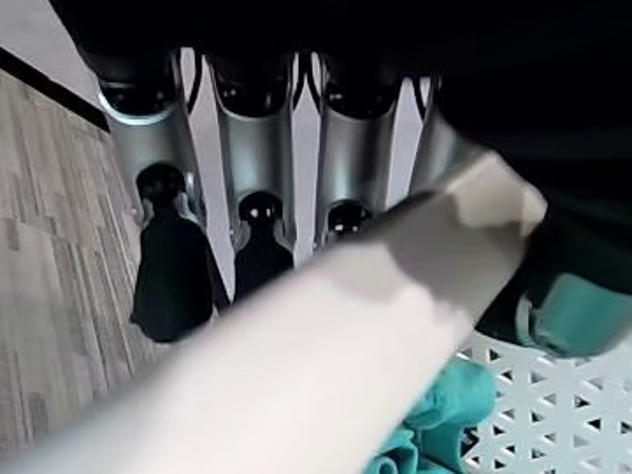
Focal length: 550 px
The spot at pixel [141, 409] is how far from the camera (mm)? 58 millimetres
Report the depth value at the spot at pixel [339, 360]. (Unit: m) 0.066 metres
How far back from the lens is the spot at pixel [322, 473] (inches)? 2.3 inches
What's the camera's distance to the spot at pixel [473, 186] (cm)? 10.8 centimetres
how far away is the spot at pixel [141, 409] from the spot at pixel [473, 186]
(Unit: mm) 76 millimetres
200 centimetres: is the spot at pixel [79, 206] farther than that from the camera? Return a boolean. False
